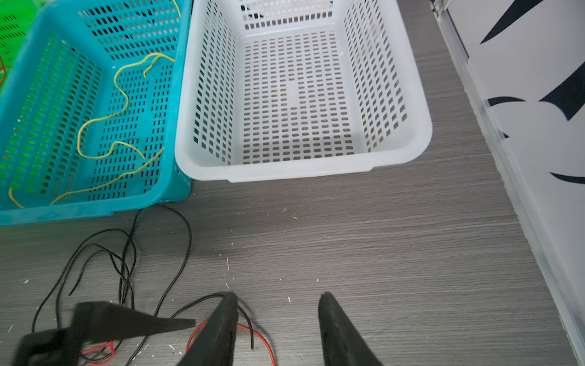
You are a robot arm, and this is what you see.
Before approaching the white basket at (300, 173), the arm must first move 17 mm right and 9 mm up.
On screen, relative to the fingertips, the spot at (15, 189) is higher.
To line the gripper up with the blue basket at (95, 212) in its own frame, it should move 193 mm left and 30 mm down.
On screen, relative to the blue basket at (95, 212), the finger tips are lower.
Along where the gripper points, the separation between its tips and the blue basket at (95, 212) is 112 mm.
